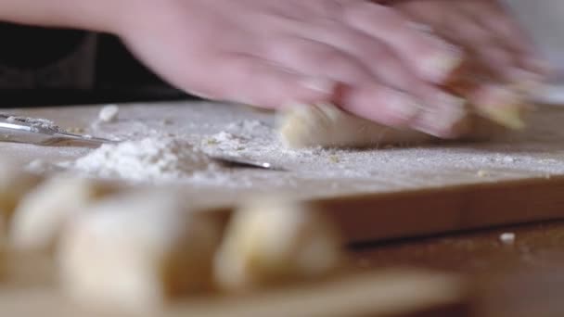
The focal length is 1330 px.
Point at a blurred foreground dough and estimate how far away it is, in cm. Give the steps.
Pixel: (138, 251)
Edges: (60, 266), (220, 236)
Apparent size = sqrt((220 - 60)^2 + (266 - 236)^2) = 163 px
Physical size: about 5.1 cm
Distance from the camera = focal length * physical size / apparent size = 1330 * 5.1 / 163 = 41.6 cm
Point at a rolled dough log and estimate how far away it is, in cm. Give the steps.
Pixel: (360, 130)
Edges: (278, 126), (503, 132)
Apparent size = sqrt((503 - 278)^2 + (132 - 126)^2) = 225 px
Physical size: about 10.9 cm
Distance from the camera = focal length * physical size / apparent size = 1330 * 10.9 / 225 = 64.4 cm
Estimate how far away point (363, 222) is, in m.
0.520
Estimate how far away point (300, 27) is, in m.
0.700
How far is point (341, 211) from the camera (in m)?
0.517
